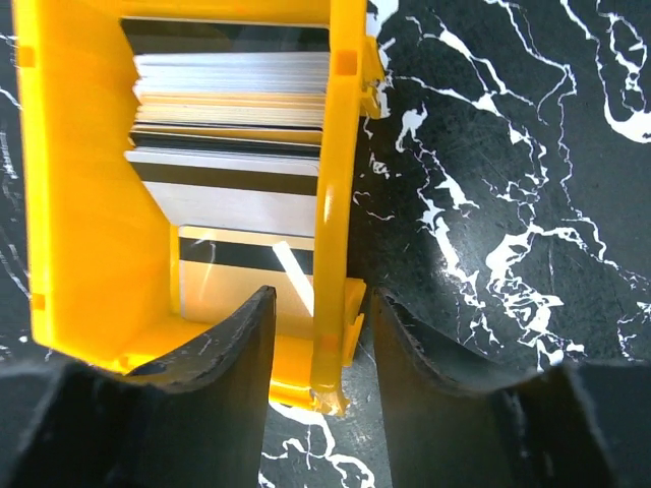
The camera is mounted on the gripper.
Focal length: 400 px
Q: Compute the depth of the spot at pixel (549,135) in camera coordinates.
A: 18.0 centimetres
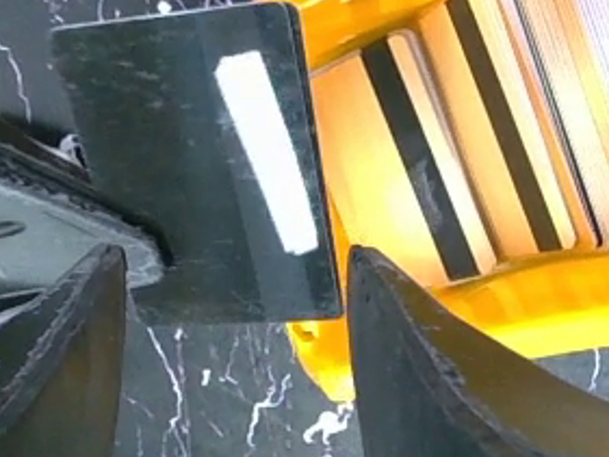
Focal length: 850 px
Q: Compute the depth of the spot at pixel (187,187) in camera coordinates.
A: 19.9 centimetres
